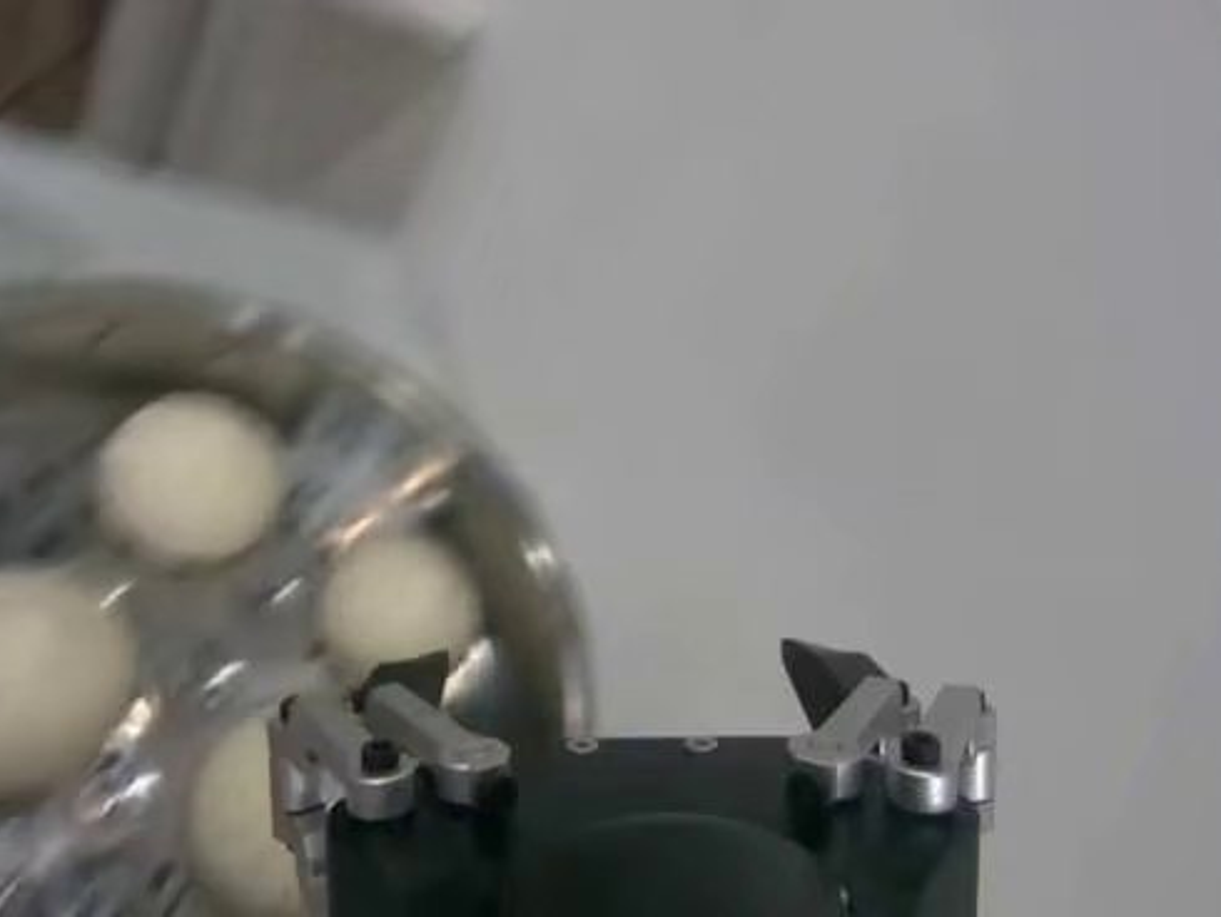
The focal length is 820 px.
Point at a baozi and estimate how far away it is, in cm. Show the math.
Location: (190, 472)
Opposite edges: (193, 392), (193, 564)
Size in the image = 564 - 392 = 172 px
True size ~ 7.7 cm
Depth = focal length * true size / size in the image = 820 * 7.7 / 172 = 36.7 cm
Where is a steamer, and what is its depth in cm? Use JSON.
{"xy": [532, 599], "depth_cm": 39.1}
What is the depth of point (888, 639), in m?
0.465
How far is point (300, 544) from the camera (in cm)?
40.0
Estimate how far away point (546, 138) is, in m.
0.719
